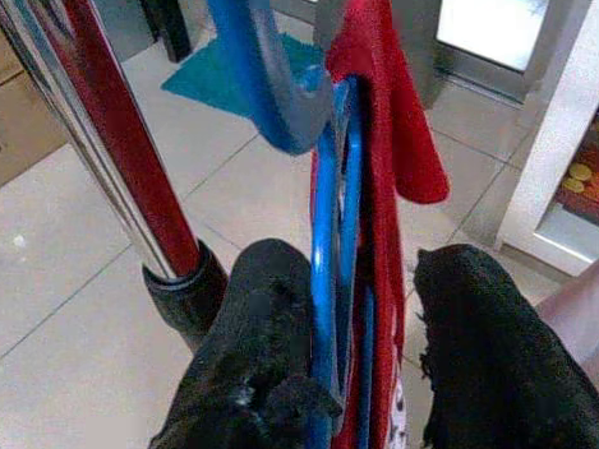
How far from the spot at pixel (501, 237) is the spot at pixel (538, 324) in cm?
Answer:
~95.8 centimetres
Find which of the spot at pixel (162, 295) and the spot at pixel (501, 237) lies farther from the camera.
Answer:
the spot at pixel (501, 237)
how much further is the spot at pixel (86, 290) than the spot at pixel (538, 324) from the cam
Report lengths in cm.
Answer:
~97.6 centimetres
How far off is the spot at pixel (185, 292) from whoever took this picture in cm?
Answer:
~22.0 centimetres
